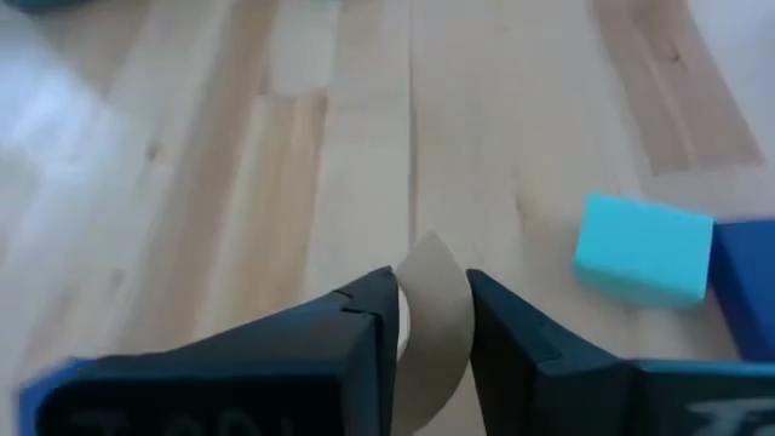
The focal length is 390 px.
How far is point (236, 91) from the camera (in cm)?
22.6
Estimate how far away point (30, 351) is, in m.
0.17
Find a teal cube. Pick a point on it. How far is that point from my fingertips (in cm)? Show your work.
Where the fingertips would meet: pixel (427, 290), depth: about 11.0 cm
Teal cube: pixel (642, 260), depth: about 11.8 cm
Forward = object depth - fingertip depth = 11.8 - 11.0 = 0.8 cm
Right of the fingertips: about 6.6 cm
Down from the fingertips: about -0.7 cm
Distance = sqrt(forward^2 + right^2 + down^2) = sqrt(0.8^2 + 6.6^2 + (-0.7)^2) = 6.7 cm
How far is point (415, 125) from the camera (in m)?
0.19
